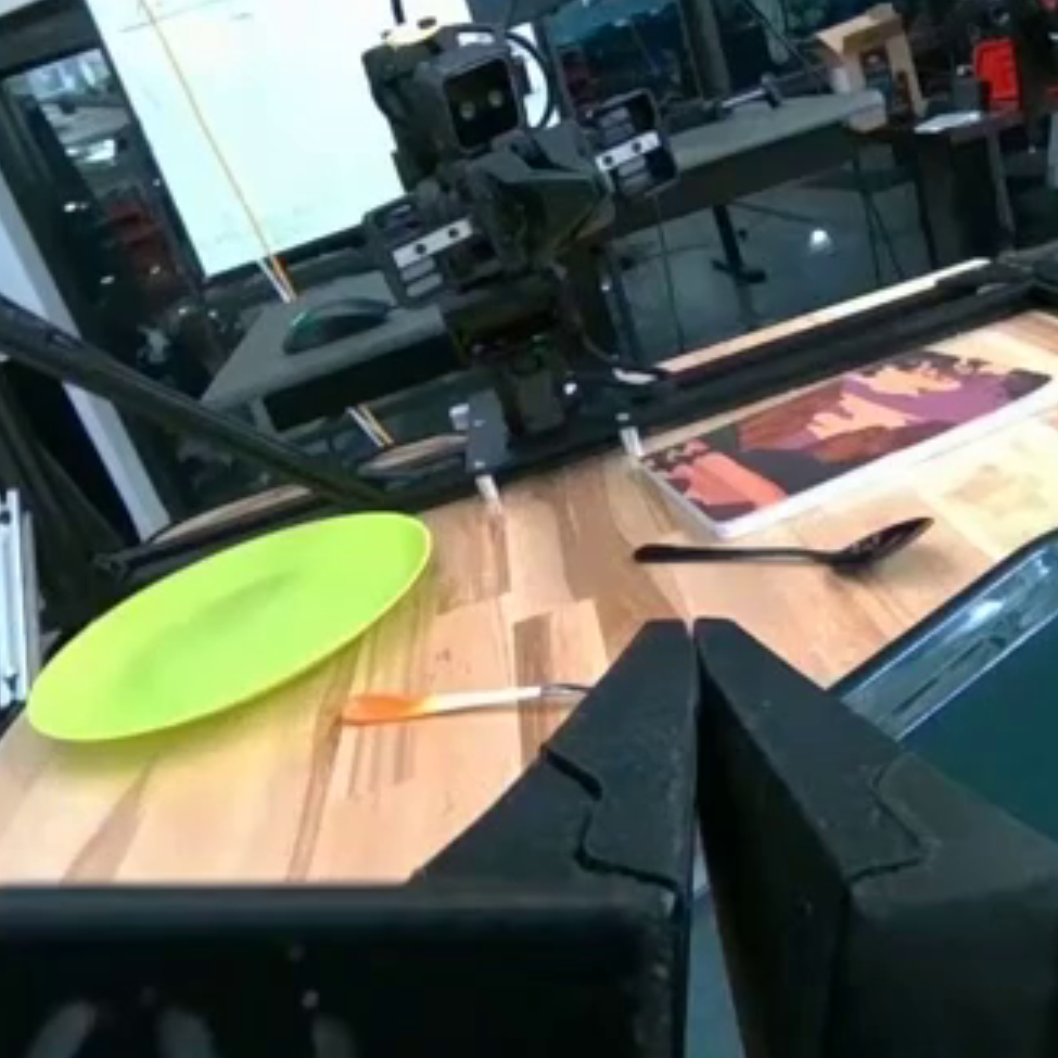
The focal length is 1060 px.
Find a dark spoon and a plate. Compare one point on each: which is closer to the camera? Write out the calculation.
Dark spoon: pixel (851, 561), depth: about 50.5 cm
Plate: pixel (265, 607), depth: about 68.1 cm
Depths: 50.5 < 68.1
Answer: dark spoon
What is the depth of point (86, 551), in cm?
77.6
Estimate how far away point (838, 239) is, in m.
3.399
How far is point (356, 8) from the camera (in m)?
3.369
